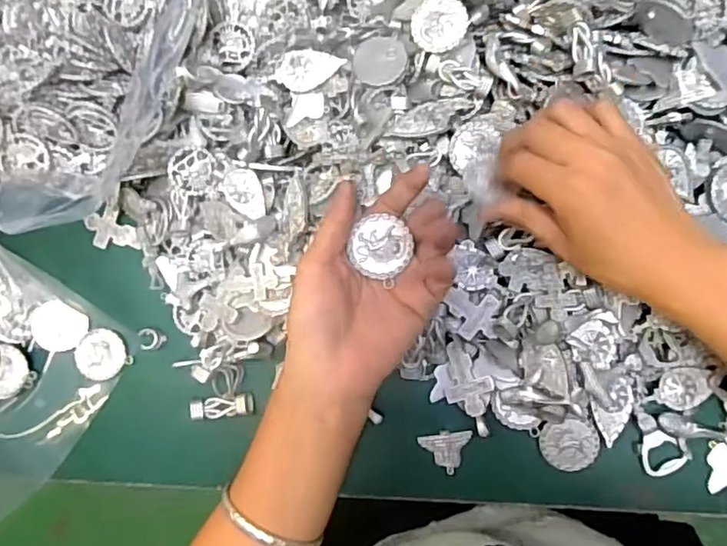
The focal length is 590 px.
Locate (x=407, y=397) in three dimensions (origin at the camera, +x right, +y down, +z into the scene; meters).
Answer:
(0.031, 0.087, 0.407)

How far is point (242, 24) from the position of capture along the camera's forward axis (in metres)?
0.41

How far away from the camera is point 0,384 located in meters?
0.43

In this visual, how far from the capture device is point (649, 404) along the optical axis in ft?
1.25

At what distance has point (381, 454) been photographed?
0.40 meters

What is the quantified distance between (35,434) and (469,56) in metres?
0.41

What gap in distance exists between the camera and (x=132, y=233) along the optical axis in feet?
1.47

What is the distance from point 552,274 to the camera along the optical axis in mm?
376

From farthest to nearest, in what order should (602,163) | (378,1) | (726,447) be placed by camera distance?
(378,1), (726,447), (602,163)

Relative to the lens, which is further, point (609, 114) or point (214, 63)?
point (214, 63)

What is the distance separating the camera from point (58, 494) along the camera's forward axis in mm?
1180

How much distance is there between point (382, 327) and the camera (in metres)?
0.33

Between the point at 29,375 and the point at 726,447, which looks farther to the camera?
the point at 29,375

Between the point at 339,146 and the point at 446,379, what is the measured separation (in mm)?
174

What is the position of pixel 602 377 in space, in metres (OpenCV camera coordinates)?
(0.151, 0.066, 0.370)

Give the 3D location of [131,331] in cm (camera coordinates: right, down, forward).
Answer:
(-17.2, 4.3, 43.6)

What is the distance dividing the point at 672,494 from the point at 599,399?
0.08 meters

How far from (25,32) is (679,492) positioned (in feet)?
1.72

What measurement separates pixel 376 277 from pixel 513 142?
11.3cm

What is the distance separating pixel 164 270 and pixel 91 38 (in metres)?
0.16

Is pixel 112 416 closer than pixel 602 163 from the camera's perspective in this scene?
No

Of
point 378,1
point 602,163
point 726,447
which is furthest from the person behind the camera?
point 378,1

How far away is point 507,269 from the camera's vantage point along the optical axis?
38.0 centimetres
